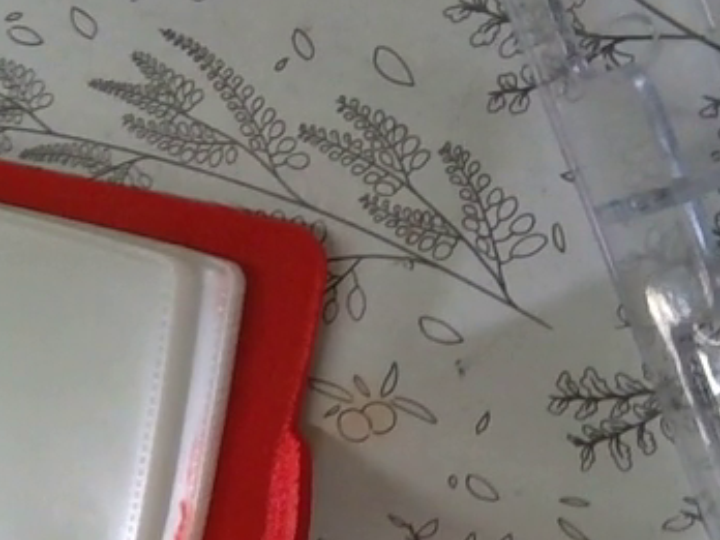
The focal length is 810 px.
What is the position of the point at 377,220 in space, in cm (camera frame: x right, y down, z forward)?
(0.2, -0.7, 11.7)

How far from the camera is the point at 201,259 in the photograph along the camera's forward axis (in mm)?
120

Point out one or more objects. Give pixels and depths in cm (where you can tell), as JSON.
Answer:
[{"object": "clear plastic tray", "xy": [716, 172]}, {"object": "card holder", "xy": [272, 340], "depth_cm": 11.9}]

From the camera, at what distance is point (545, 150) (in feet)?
0.37

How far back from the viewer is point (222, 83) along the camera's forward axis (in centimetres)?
12.0

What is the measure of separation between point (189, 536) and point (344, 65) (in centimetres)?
7.4

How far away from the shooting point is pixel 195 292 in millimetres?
120

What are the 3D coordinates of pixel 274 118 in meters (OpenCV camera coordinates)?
(-0.013, -0.022, 0.119)

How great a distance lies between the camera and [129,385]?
12.5cm

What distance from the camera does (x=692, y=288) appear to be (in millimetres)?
111

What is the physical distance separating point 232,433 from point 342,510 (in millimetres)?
20

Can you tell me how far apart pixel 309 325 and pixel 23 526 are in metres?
0.06

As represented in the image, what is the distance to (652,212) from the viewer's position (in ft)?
0.36

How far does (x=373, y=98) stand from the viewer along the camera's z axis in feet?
0.38

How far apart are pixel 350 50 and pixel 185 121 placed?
2.6cm
